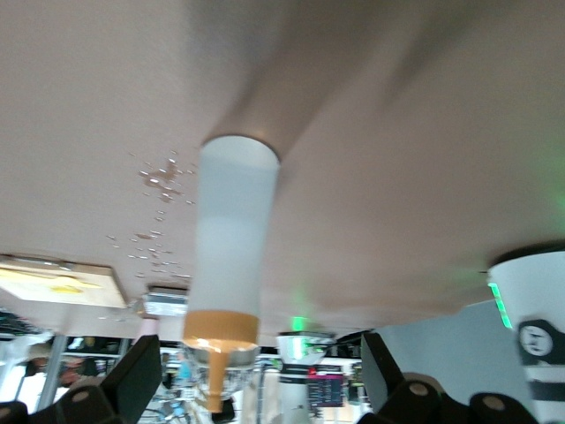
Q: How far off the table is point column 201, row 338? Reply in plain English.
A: Measured up from the table, point column 201, row 338 is at 15.5 centimeters.
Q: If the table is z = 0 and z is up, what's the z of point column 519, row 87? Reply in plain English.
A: Measured up from the table, point column 519, row 87 is at 0.0 centimeters.
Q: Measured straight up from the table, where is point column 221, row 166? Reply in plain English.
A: Point column 221, row 166 is 2.6 centimeters above the table.
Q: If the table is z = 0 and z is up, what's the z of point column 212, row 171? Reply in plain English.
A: Measured up from the table, point column 212, row 171 is at 2.7 centimeters.
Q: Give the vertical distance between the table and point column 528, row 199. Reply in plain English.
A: Measured up from the table, point column 528, row 199 is at 0.0 centimeters.
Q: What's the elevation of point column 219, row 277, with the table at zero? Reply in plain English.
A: Relative to the table, the height of point column 219, row 277 is 11.5 centimeters.
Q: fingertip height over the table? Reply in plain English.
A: The tool tip's height over the table is 16.0 centimeters.
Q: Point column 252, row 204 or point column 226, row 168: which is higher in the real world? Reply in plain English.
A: Of point column 252, row 204 and point column 226, row 168, point column 252, row 204 is higher.
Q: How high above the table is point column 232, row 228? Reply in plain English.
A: Measured up from the table, point column 232, row 228 is at 7.8 centimeters.
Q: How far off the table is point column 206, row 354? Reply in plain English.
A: Measured up from the table, point column 206, row 354 is at 16.4 centimeters.
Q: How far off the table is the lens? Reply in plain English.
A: The camera is 17.9 centimeters above the table.
